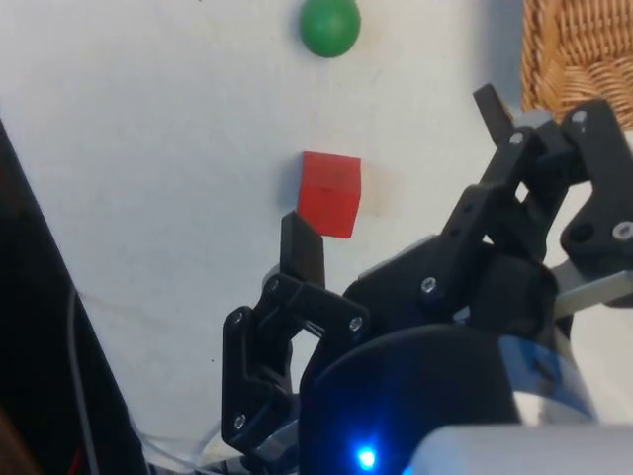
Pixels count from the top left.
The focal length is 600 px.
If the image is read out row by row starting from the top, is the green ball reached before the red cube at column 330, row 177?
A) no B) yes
B
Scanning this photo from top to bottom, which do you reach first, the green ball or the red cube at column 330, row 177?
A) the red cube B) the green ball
B
